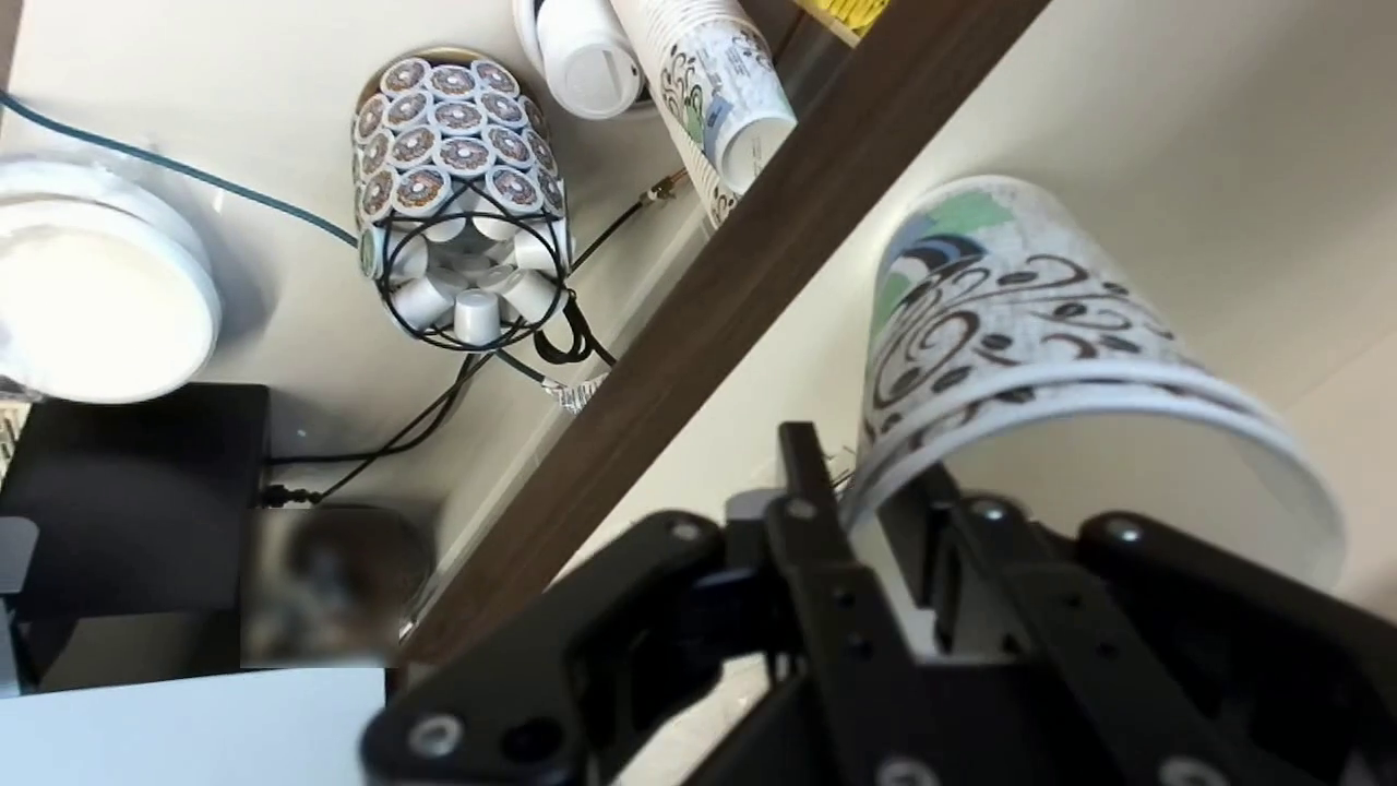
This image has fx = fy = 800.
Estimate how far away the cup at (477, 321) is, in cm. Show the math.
Physical span ≈ 5.3 cm
Endpoints: (477, 289), (477, 345)
Apparent span = 345 − 289 = 56 px
Distance = focal length × physical span / apparent span = 800 × 5.3 / 56 = 75.7 cm
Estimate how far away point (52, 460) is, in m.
0.868
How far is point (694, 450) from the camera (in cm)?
29.8
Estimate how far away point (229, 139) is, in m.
0.796
